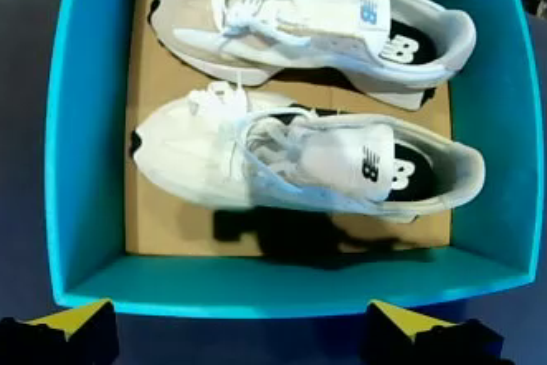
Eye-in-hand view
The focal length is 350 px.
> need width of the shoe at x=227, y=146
about 7.1 cm
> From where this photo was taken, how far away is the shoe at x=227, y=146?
about 24.9 cm
